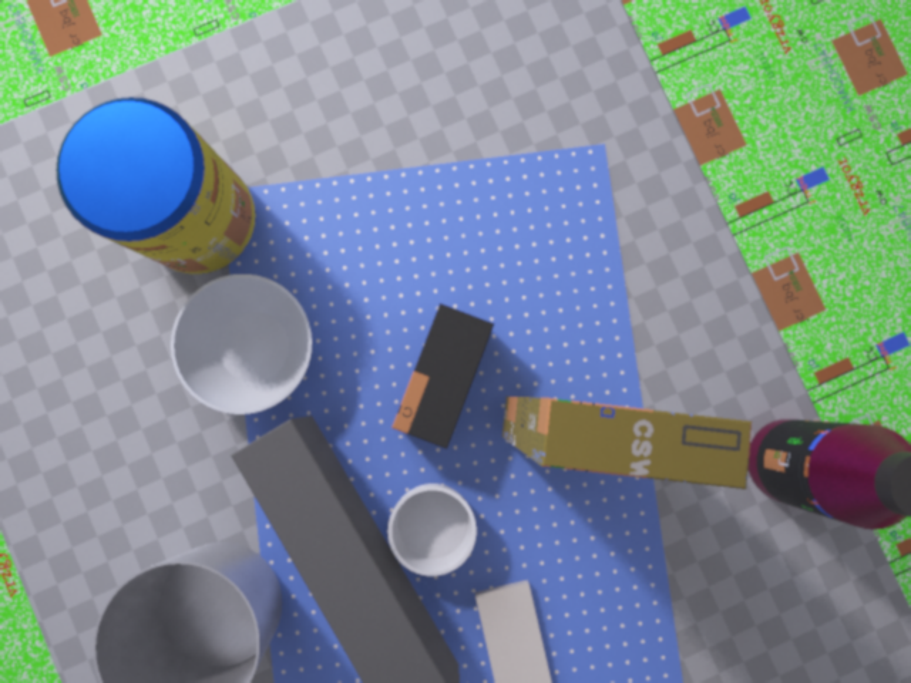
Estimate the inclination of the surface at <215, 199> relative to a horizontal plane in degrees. 90
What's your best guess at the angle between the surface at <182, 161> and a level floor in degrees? 0
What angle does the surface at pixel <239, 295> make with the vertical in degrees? 36
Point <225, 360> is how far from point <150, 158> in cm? 14
